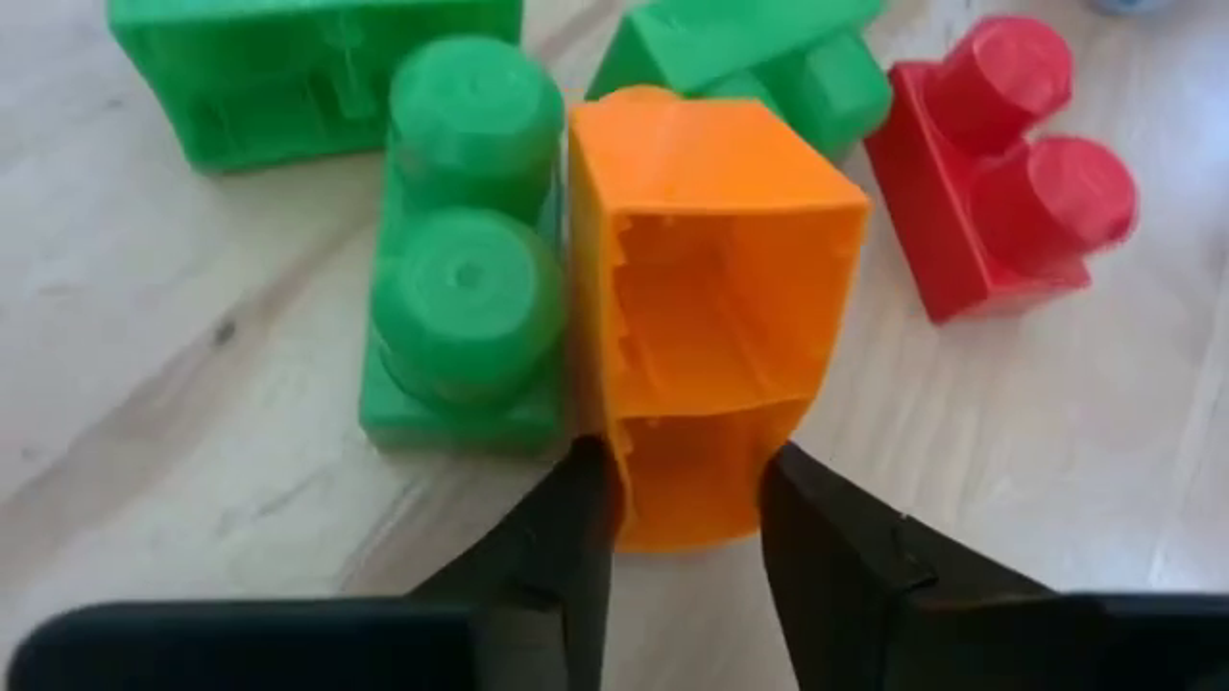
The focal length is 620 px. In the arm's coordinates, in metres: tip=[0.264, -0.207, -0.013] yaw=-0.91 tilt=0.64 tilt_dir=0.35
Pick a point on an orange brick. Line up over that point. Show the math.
Orange brick: at (701, 306)
Where the gripper would land: (676, 460)
Error right in the image ≈ -0.003 m
Error up in the image ≈ 0.021 m
Image right, in the arm's axes = (cos(yaw), sin(yaw)) = (cos(-0.91), sin(-0.91)) = (0.614, -0.790)
Image up, in the arm's axes = (-sin(yaw), cos(yaw)) = (0.790, 0.614)
Move = error right * image right + error up * image up = -0.003 * (0.614, -0.790) + 0.021 * (0.790, 0.614) = (0.015, 0.015) m
Target = tip + move = (0.264, -0.207) + (0.015, 0.015) = (0.279, -0.192) m
Length of the move = sqrt(0.015^2 + 0.015^2) = 0.021 m
Lined up already (within 0.02 m)? 0.021 >= 0.02, so no
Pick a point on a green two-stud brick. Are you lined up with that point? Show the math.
Green two-stud brick: at (461, 288)
Where the gripper would land: (676, 460)
Error right in the image ≈ -0.037 m
Error up in the image ≈ 0.019 m
Image right, in the arm's axes = (cos(yaw), sin(yaw)) = (cos(-0.91), sin(-0.91)) = (0.614, -0.790)
Image up, in the arm's axes = (-sin(yaw), cos(yaw)) = (0.790, 0.614)
Move = error right * image right + error up * image up = -0.037 * (0.614, -0.790) + 0.019 * (0.790, 0.614) = (-0.008, 0.041) m
Target = tip + move = (0.264, -0.207) + (-0.008, 0.041) = (0.256, -0.166) m
Length of the move = sqrt((-0.008)^2 + 0.041^2) = 0.042 m
Lined up (within 0.02 m)? 0.042 >= 0.02, so no
